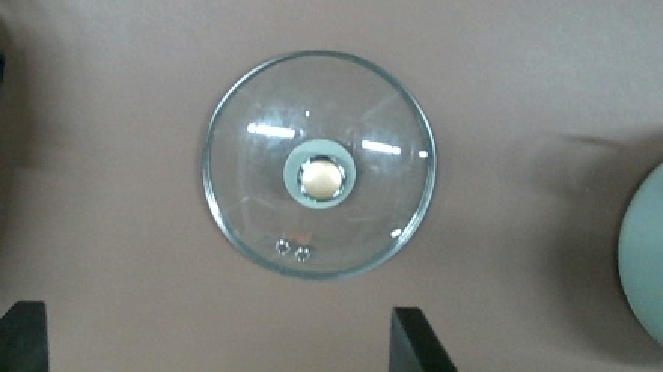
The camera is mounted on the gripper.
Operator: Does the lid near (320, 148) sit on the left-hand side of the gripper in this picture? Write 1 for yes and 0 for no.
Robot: 0
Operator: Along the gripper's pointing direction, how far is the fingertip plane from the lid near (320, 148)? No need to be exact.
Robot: In the pointing direction, the distance still to close between the jaws and the lid near (320, 148) is 0.41 m.
